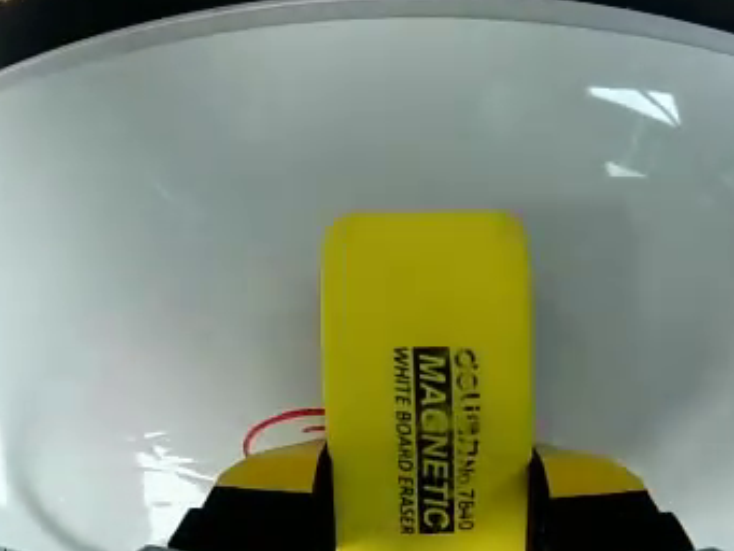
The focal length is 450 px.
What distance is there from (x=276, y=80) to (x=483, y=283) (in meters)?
0.110

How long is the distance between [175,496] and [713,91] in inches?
10.13

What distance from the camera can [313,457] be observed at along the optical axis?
0.300ft

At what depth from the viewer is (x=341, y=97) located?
0.489ft

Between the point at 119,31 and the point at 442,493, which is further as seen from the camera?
the point at 119,31

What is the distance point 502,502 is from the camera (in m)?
0.086

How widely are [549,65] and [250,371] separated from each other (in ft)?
0.486

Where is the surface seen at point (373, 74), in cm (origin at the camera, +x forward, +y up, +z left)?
(15.0, 7.1, -0.1)

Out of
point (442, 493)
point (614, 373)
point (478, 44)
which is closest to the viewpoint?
point (442, 493)

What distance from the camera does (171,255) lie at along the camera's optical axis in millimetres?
143

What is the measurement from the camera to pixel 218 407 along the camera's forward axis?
13.3cm

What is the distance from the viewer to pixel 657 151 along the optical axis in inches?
5.33

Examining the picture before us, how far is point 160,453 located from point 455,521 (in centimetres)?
9.8

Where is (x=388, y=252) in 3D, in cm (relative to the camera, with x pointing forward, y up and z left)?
(9.7, 0.5, -0.5)

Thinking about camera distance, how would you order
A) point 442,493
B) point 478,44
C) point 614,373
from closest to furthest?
point 442,493
point 614,373
point 478,44

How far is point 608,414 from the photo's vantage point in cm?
12.1

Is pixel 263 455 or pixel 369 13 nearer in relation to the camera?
pixel 263 455

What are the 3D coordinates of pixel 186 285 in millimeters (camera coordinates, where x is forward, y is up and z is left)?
(141, -4, 60)

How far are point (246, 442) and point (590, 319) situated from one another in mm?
113

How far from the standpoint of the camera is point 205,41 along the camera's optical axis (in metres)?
0.160

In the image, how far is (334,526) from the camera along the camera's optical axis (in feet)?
0.292

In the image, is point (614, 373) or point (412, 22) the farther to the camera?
point (412, 22)
